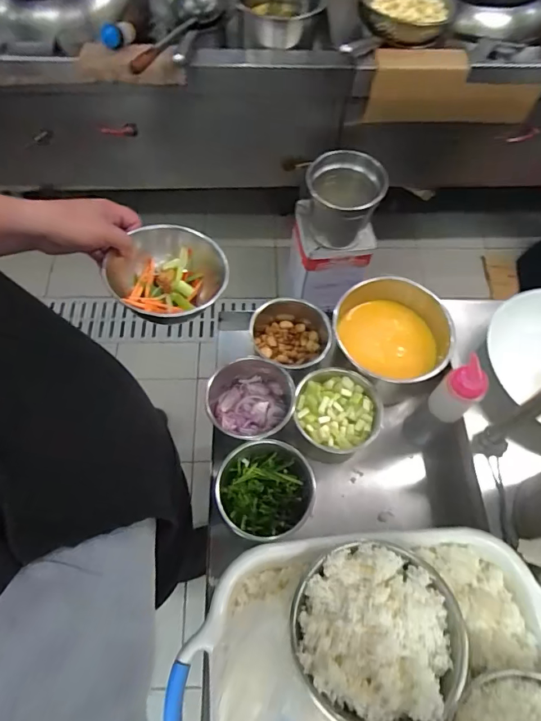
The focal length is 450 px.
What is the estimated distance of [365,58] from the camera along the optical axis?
4.093ft

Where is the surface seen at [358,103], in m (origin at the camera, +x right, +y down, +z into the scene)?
(0.263, -0.769, 1.340)

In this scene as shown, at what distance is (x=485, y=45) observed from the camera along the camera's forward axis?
1286mm

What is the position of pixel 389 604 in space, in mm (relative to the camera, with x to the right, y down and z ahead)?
(123, 252, 463)

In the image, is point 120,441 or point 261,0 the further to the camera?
point 261,0

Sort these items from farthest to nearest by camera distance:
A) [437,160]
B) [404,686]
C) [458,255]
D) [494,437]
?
[458,255] > [437,160] > [494,437] > [404,686]

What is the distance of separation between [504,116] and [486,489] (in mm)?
1269

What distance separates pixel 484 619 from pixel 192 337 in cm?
146.4

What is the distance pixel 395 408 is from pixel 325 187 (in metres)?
0.979

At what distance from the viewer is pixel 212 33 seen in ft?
4.318

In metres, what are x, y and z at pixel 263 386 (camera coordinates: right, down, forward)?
(-0.012, 0.045, 0.776)

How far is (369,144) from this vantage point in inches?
59.94

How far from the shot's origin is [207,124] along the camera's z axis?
4.621ft

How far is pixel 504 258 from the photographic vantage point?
2026mm

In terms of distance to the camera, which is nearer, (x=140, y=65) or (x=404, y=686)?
(x=404, y=686)

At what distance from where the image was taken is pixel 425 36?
125.4cm

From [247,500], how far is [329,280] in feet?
3.972

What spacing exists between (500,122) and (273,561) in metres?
1.552

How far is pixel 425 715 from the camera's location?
415 millimetres

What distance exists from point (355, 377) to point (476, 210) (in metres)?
1.832

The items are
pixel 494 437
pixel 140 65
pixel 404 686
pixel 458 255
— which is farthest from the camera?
pixel 458 255

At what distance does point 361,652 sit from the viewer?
437 mm

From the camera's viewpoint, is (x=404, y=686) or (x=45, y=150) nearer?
(x=404, y=686)
